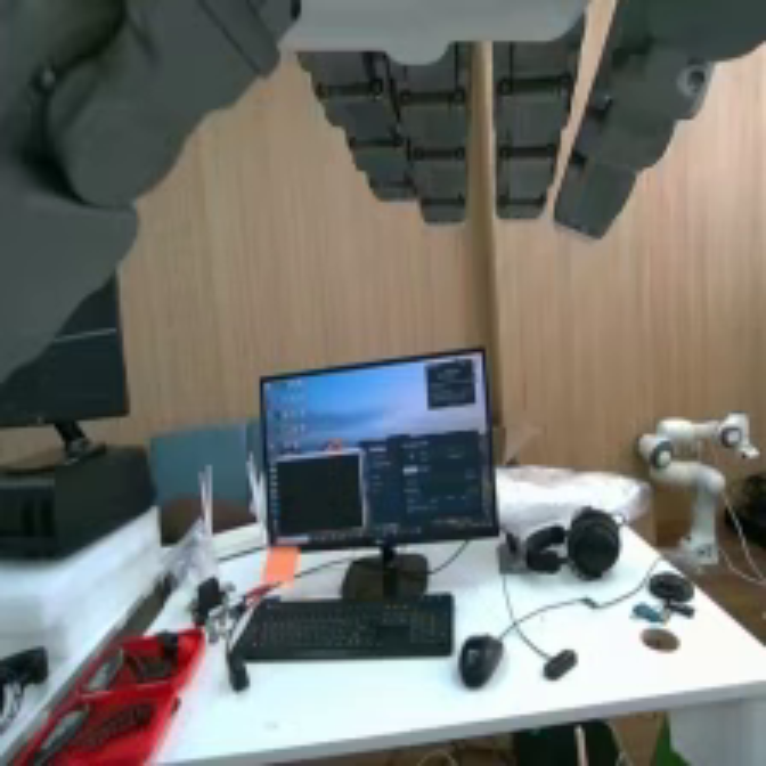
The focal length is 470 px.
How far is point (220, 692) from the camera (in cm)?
84.4
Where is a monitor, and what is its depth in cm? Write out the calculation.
Pixel: (401, 453)
Opposite edges: (263, 457), (489, 442)
Apparent size = √((489 − 263)² + (457 − 442)²) = 226 px
Actual size ≈ 53.1 cm
Depth = focal length × actual size / apparent size = 470 × 53.1 / 226 = 110.4 cm
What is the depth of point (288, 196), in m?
2.795
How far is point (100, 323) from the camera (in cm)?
112.1
